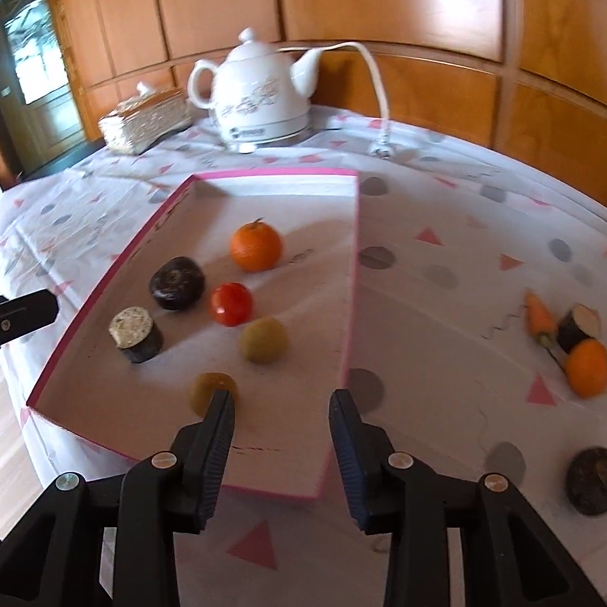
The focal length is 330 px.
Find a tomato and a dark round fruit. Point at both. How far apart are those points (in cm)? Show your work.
Tomato: at (231, 302), depth ≈ 20.8 cm
Dark round fruit: at (176, 282), depth ≈ 22.7 cm
Offset across the image ≈ 4.6 cm
Depth offset = 22.7 - 20.8 = 1.9 cm
Straight-line distance = sqrt(offset across the image^2 + depth offset^2) = sqrt(4.6^2 + 1.9^2) = 5.0 cm
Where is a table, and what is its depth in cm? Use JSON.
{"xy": [475, 236], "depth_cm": 27.4}
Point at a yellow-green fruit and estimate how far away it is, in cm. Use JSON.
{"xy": [263, 340], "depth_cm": 18.8}
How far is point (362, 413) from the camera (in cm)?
17.5
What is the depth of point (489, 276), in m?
0.240
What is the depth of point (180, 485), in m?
0.070
